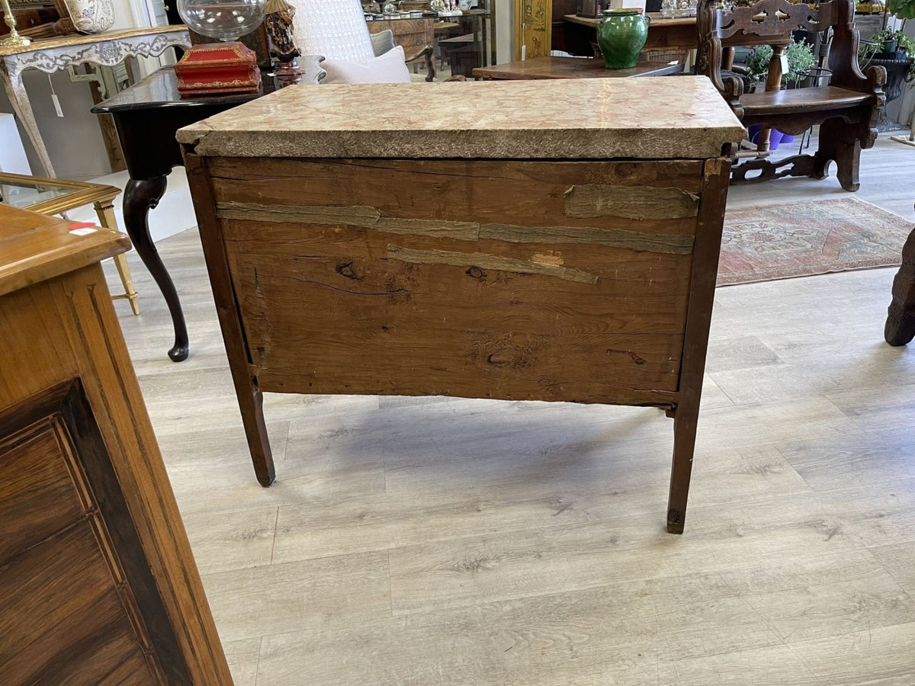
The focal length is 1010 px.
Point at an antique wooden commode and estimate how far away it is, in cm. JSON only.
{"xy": [467, 242], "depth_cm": 230.5}
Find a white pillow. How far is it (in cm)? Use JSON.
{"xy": [369, 69], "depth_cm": 383.5}
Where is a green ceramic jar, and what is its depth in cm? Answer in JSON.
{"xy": [622, 36], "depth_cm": 469.7}
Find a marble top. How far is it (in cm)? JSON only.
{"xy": [479, 122], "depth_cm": 223.2}
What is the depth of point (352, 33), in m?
4.534
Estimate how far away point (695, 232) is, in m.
2.210
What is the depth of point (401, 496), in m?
2.730
